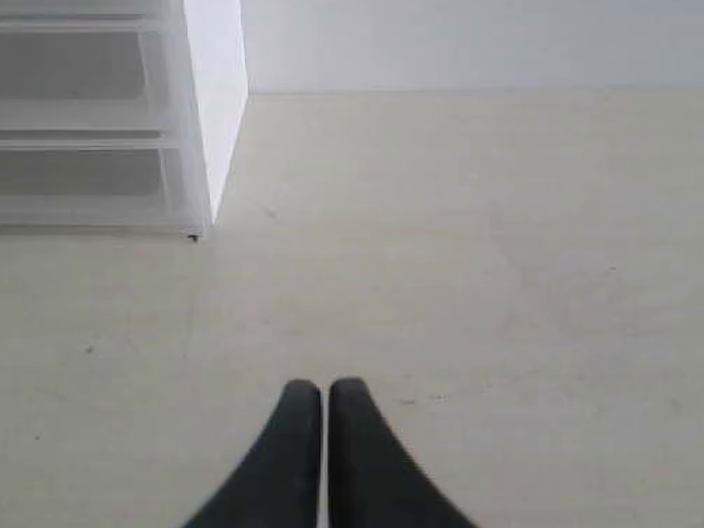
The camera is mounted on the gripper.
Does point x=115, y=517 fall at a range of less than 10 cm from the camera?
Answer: No.
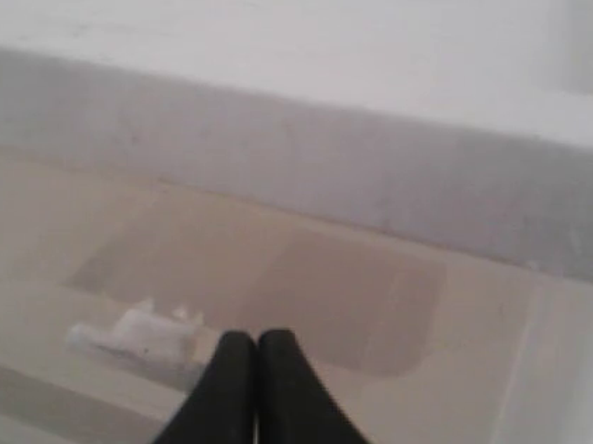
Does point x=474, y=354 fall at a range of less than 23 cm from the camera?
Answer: Yes.
